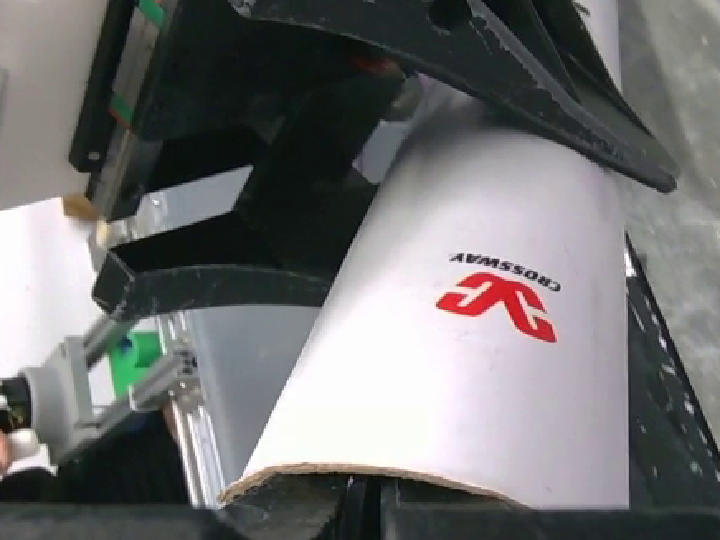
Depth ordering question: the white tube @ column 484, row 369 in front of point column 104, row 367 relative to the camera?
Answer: yes
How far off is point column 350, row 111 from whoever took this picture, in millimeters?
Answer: 193
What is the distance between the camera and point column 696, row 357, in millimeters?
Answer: 335
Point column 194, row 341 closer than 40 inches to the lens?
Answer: yes
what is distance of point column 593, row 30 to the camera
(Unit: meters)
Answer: 0.19
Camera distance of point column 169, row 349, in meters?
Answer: 0.78
